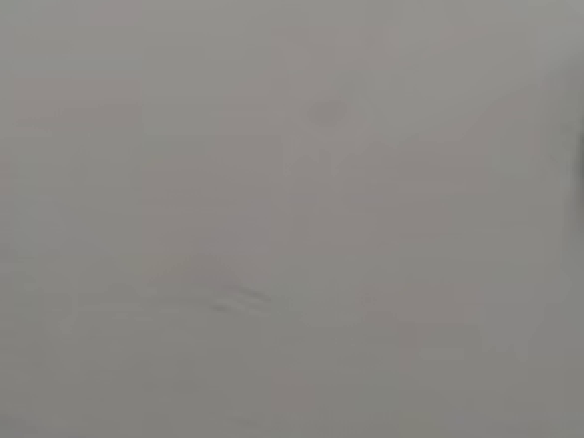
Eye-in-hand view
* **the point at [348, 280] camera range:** 0.639 meters
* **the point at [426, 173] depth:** 0.646 meters
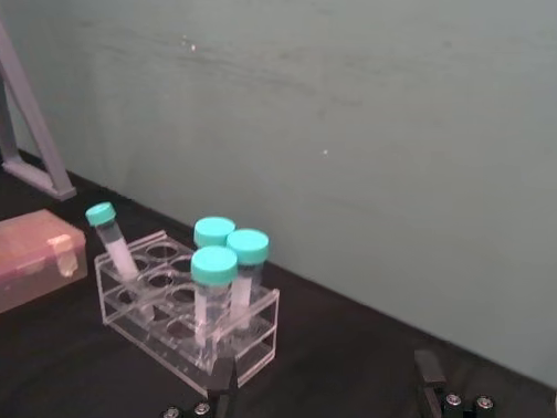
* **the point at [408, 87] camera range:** 0.645 meters
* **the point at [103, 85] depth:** 1.073 meters
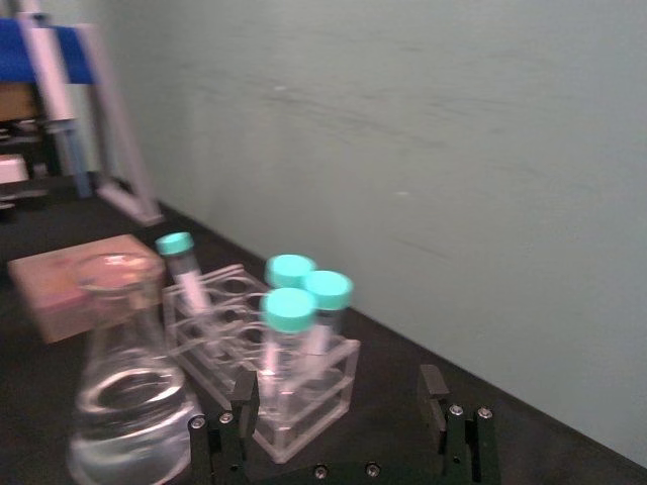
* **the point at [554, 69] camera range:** 0.502 meters
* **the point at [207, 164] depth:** 1.045 meters
